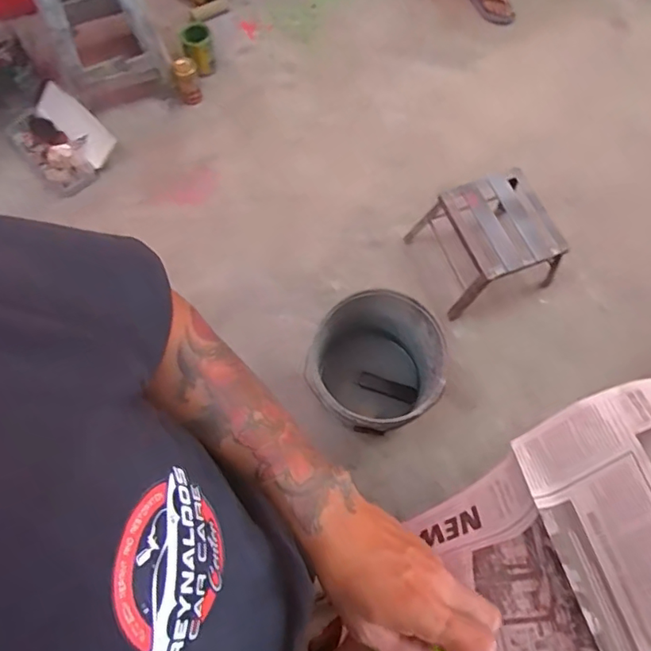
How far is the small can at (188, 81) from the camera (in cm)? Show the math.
Endpoints: (181, 58), (193, 105)
Real span ~ 15.2 cm
Span in pixels = sqrt((193 - 181)**2 + (105 - 58)**2) = 49 px
Focal length ~ 530 px
Depth = focal length * real span / span in pixels = 530 * 15.2 / 49 = 164.4 cm
